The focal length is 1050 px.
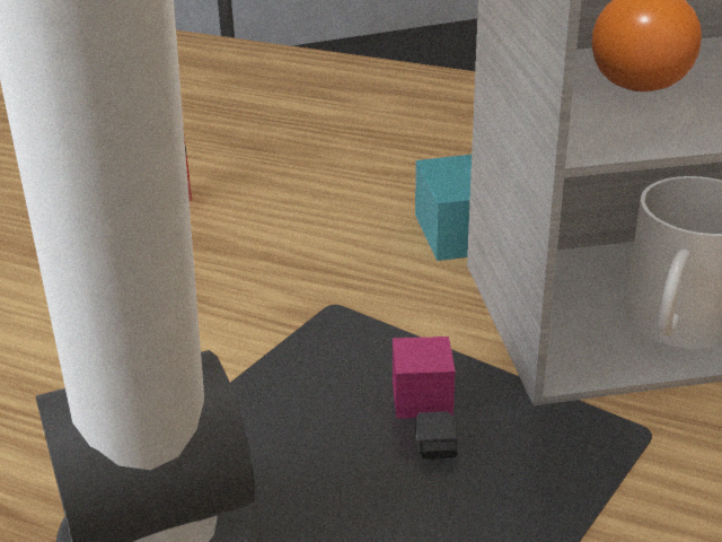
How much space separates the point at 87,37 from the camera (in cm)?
38.4

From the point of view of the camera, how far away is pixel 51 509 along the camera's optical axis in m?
0.70

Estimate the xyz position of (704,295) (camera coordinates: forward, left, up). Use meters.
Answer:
(0.792, -0.258, -0.018)

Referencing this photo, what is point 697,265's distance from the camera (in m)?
0.78

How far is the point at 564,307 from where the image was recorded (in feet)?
2.85

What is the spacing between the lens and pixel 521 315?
0.78 m

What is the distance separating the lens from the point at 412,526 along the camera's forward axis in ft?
2.23

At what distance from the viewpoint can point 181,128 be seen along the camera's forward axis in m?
0.45

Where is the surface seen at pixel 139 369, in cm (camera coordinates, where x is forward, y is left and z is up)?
(50.7, 10.8, -4.8)

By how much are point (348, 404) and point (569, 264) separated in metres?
0.26

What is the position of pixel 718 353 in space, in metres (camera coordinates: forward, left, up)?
(0.814, -0.276, -0.064)

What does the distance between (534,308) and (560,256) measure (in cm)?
19.8

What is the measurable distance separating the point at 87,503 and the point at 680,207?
20.98 inches

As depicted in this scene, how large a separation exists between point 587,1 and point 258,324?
1.210 feet

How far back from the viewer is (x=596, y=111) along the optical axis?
74.2 centimetres

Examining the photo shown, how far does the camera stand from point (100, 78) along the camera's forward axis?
39.7 cm
